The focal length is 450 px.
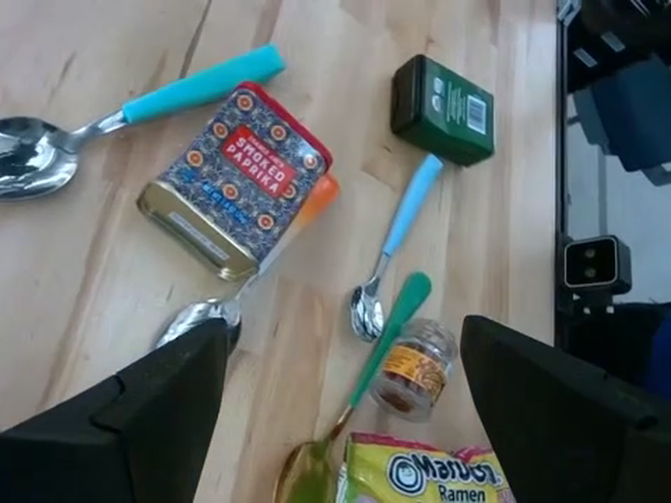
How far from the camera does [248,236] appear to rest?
0.697 feet

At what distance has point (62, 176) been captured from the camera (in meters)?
0.20

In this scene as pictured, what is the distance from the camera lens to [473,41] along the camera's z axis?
0.44 meters

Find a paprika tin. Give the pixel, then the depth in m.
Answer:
(239,176), 0.219 m

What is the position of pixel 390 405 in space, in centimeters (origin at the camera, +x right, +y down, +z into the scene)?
(3.4, 9.5, 28.1)

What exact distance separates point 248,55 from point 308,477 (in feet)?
0.81

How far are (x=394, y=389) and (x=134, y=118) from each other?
208mm

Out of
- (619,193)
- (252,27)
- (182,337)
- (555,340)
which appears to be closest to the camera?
(182,337)

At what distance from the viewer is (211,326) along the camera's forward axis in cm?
9.8

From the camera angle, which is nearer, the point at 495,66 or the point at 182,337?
the point at 182,337

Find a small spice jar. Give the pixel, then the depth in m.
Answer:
[410, 370], 0.266 m

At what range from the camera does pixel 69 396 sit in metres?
0.20

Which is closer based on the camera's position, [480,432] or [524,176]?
[480,432]

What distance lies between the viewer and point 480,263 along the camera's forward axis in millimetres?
376

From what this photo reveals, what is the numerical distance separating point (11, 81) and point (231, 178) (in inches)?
4.57

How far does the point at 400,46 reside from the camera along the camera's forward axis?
375mm

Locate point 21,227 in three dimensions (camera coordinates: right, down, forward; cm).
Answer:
(-14.5, -1.1, 19.8)

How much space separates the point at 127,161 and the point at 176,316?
8.6 cm

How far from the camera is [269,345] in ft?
0.84
